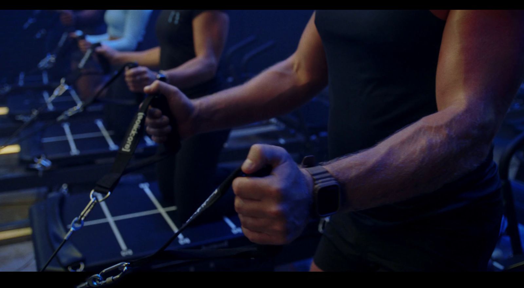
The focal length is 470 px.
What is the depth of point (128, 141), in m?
1.366
